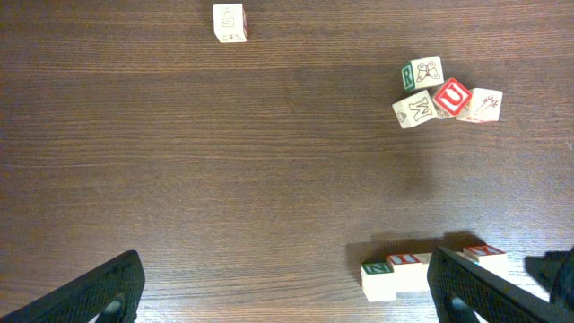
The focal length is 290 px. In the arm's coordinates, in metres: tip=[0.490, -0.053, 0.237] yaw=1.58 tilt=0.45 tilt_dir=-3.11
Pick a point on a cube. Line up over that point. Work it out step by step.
Cube: pixel (230, 21)
Where the gripper would land: (288, 189)
Error right in the image ≈ -0.062 m
Error up in the image ≈ 0.178 m
Image right, in the arm's axes = (cos(yaw), sin(yaw)) = (cos(1.58), sin(1.58)) = (-0.009, 1.000)
Image up, in the arm's axes = (-sin(yaw), cos(yaw)) = (-1.000, -0.009)
Move = error right × image right + error up × image up = -0.062 × (-0.009, 1.000) + 0.178 × (-1.000, -0.009) = (-0.177, -0.064) m
Target = tip + move = (0.490, -0.053) + (-0.177, -0.064) = (0.313, -0.117) m
Distance to move = √((-0.177)² + (-0.064)²) = 0.188 m
Lined up already (within 0.02 m)? 0.188 ≥ 0.02, so no
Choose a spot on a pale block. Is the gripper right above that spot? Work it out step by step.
Pale block: pixel (413, 109)
Where the gripper would land: (288, 189)
Error right in the image ≈ 0.131 m
Error up in the image ≈ 0.089 m
Image right, in the arm's axes = (cos(yaw), sin(yaw)) = (cos(1.58), sin(1.58)) = (-0.009, 1.000)
Image up, in the arm's axes = (-sin(yaw), cos(yaw)) = (-1.000, -0.009)
Move = error right × image right + error up × image up = 0.131 × (-0.009, 1.000) + 0.089 × (-1.000, -0.009) = (-0.090, 0.130) m
Target = tip + move = (0.490, -0.053) + (-0.090, 0.130) = (0.400, 0.077) m
Distance to move = √((-0.090)² + 0.130²) = 0.158 m
Lined up (within 0.02 m)? 0.158 ≥ 0.02, so no
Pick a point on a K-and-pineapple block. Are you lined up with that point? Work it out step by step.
K-and-pineapple block: pixel (481, 111)
Where the gripper would land: (288, 189)
Error right in the image ≈ 0.202 m
Error up in the image ≈ 0.086 m
Image right, in the arm's axes = (cos(yaw), sin(yaw)) = (cos(1.58), sin(1.58)) = (-0.009, 1.000)
Image up, in the arm's axes = (-sin(yaw), cos(yaw)) = (-1.000, -0.009)
Move = error right × image right + error up × image up = 0.202 × (-0.009, 1.000) + 0.086 × (-1.000, -0.009) = (-0.088, 0.201) m
Target = tip + move = (0.490, -0.053) + (-0.088, 0.201) = (0.402, 0.148) m
Distance to move = √((-0.088)² + 0.201²) = 0.219 m
Lined up (within 0.02 m)? 0.219 ≥ 0.02, so no
